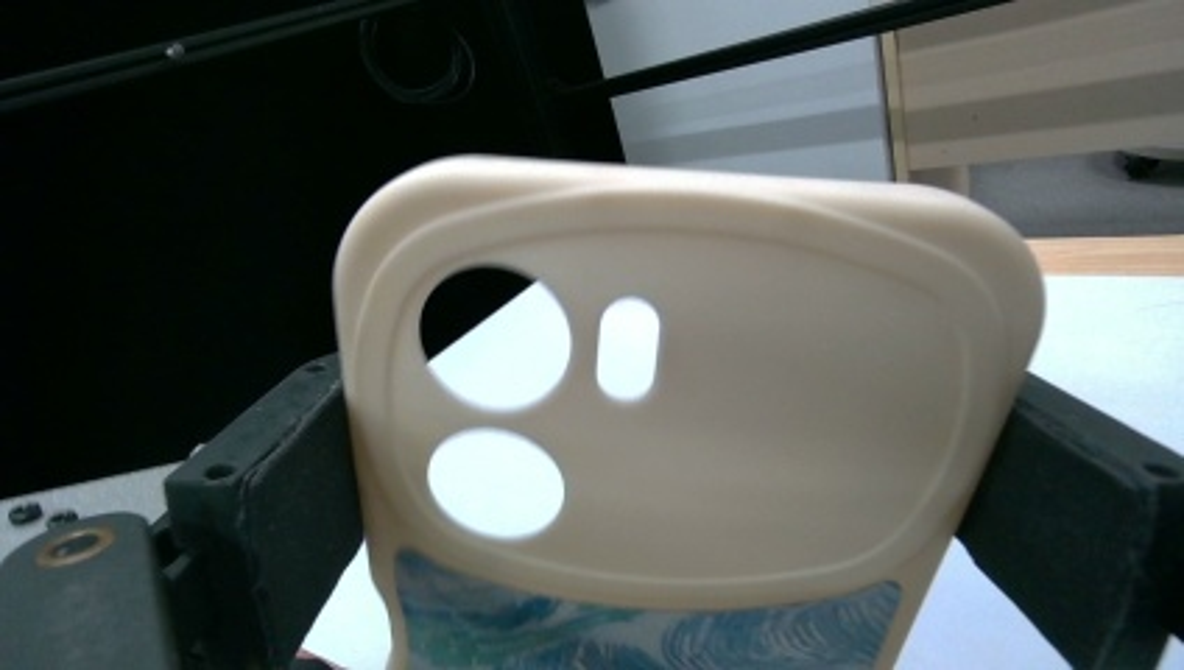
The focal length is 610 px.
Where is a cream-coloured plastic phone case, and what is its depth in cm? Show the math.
Location: (741, 537)
Opposite edges: (350, 411), (1006, 411)
Apparent size = 1006 − 350 = 656 px
Actual size ≈ 8.2 cm
Distance from the camera = focal length × actual size / apparent size = 610 × 8.2 / 656 = 7.6 cm
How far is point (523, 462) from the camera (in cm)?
38.3
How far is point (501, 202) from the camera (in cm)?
6.7
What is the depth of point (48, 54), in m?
0.963
